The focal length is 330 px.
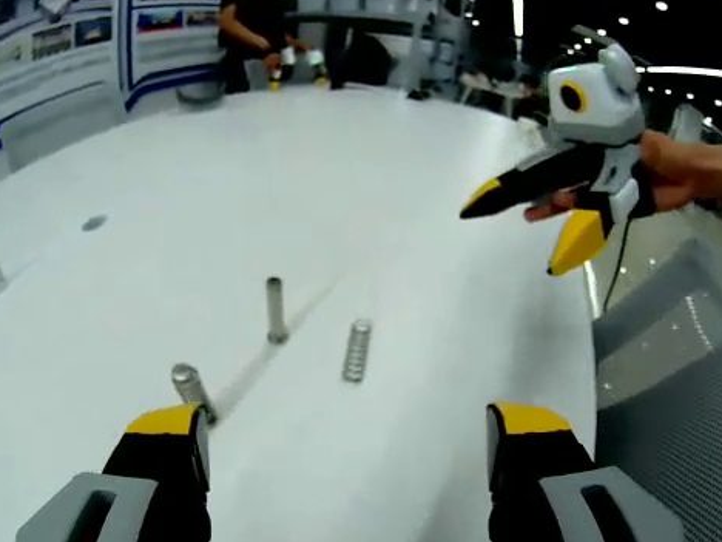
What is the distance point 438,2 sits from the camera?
198.8 cm

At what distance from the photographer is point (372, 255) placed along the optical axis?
1.129 feet

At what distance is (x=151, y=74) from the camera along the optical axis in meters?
1.55

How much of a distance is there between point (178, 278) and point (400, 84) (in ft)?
7.27

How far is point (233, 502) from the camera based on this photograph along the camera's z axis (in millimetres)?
142

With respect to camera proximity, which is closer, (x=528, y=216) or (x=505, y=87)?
(x=528, y=216)

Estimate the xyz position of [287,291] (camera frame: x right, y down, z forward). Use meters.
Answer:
(-0.065, 0.018, 0.286)

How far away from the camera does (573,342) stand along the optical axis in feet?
0.89

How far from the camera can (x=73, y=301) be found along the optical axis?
0.23 meters

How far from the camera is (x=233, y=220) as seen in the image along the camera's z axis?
36.6cm

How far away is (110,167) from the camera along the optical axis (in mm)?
468

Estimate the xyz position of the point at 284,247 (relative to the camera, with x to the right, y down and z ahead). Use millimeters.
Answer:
(-80, -24, 335)

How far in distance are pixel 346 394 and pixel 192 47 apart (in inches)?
99.77

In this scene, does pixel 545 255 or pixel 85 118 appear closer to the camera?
pixel 545 255

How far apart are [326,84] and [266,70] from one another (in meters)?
0.35

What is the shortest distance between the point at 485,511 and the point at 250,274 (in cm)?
27.5

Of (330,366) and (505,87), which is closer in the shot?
(330,366)

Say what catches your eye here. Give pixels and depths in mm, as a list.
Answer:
- loose spring [358, 349]: 235 mm
- person [255, 8]: 955 mm
